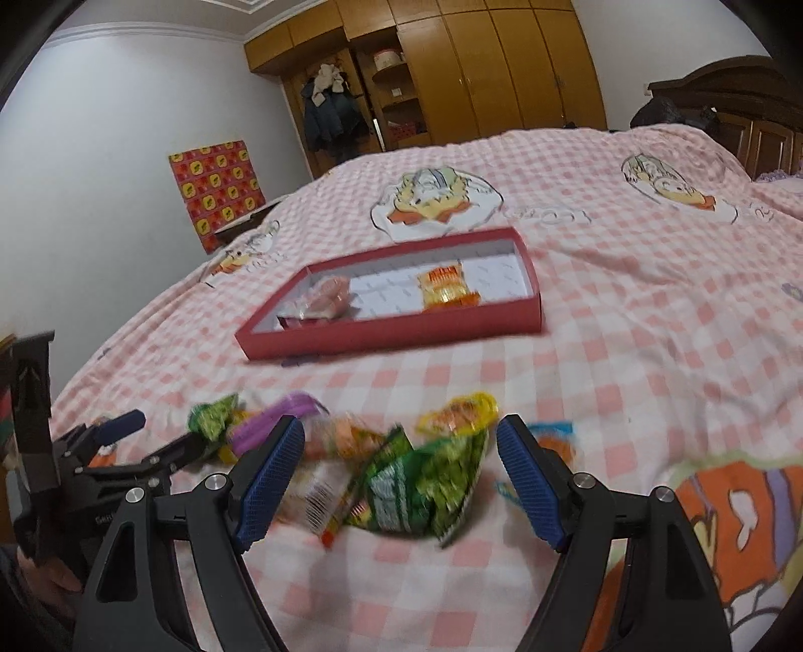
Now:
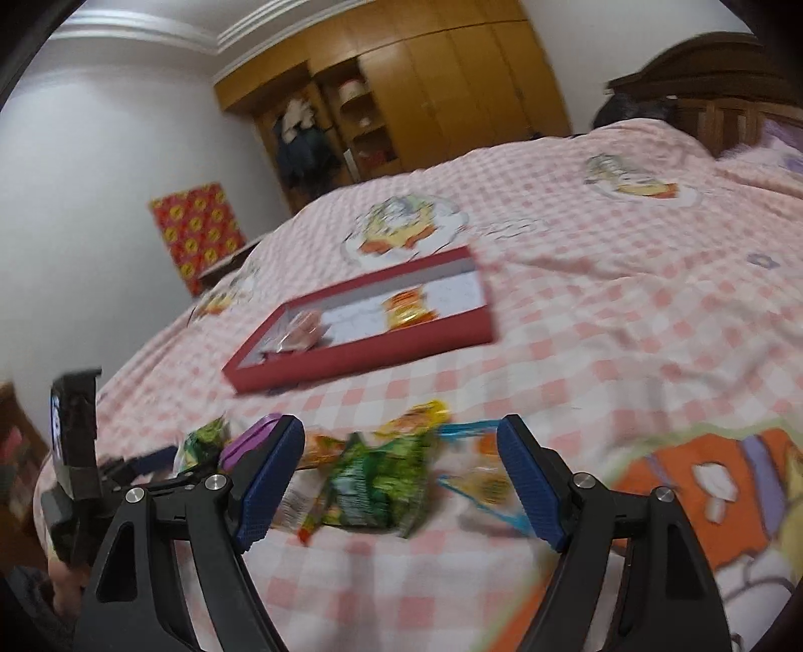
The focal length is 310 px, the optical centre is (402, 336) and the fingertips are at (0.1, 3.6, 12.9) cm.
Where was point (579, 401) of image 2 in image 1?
[633, 412]
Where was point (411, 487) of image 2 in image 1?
[459, 494]
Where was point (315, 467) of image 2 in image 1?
[344, 461]
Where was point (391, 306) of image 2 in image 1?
[427, 281]
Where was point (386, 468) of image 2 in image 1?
[431, 471]
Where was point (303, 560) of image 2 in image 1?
[324, 565]
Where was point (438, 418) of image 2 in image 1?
[490, 415]
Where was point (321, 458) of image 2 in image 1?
[355, 452]
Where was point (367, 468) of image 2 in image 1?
[409, 470]
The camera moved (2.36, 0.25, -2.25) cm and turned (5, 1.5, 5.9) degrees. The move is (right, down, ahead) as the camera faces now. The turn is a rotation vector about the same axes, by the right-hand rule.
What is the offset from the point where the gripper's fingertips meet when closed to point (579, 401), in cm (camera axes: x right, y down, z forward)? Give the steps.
Same point in image 1: (633, 412)
Lens distortion: too large to triangulate
Depth: about 14.7 cm
Right of the camera: about 9.7 cm
Down from the camera: about 3.6 cm
From the fingertips = (right, down, depth) - fingertips = (9.7, 3.6, 14.7) - (0.1, 3.6, 12.9) = (9.6, 0.0, 1.8) cm
If I closed now, would that point be between the fingertips? no
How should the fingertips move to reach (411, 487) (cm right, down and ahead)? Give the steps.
Same point in image 1: (459, 494)
Lens distortion: too large to triangulate
Depth: about 13.5 cm
Right of the camera: about 0.4 cm
Down from the camera: about 7.2 cm
From the fingertips = (right, down, depth) - fingertips = (0.4, 7.2, 13.5) - (0.1, 3.6, 12.9) = (0.3, 3.6, 0.6) cm
If I closed now, would that point be between the fingertips? no
